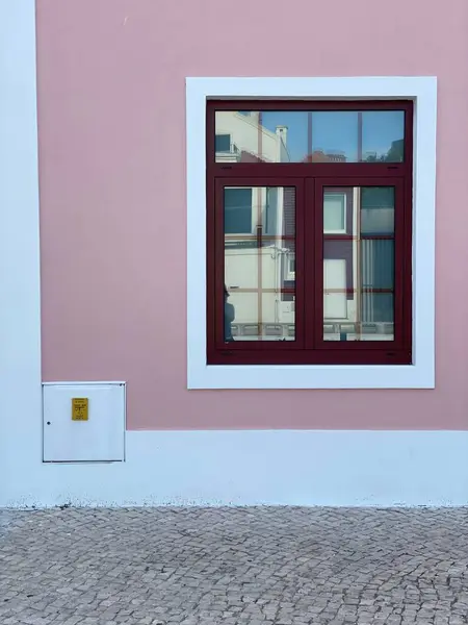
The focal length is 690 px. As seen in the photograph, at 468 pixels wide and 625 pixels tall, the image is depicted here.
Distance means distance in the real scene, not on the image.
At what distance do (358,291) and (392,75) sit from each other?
1.55 m

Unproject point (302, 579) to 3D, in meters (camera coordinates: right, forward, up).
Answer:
(0.37, 3.77, -1.46)

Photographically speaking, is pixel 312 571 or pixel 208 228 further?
pixel 208 228

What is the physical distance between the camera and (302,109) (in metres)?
5.03

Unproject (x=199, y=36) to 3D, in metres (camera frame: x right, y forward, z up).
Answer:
(-0.24, 4.84, 1.93)

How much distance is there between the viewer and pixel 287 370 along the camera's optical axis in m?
4.93

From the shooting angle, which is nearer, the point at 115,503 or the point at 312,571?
the point at 312,571

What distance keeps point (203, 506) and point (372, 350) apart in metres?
1.68

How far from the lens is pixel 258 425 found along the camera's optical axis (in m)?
4.96

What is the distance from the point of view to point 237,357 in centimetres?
507

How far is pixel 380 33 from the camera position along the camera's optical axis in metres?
4.84

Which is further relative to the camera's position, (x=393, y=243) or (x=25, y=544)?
(x=393, y=243)

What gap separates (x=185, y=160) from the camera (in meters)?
4.88

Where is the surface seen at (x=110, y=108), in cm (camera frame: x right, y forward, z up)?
(-87, 487, 144)

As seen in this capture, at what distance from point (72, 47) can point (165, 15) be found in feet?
2.28

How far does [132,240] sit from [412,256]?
203 centimetres

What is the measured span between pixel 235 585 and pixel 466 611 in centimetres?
118

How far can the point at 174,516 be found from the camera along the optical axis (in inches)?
188

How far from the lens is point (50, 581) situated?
3.76 m

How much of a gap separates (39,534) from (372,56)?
3957 millimetres

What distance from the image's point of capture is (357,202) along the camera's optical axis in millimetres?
5102
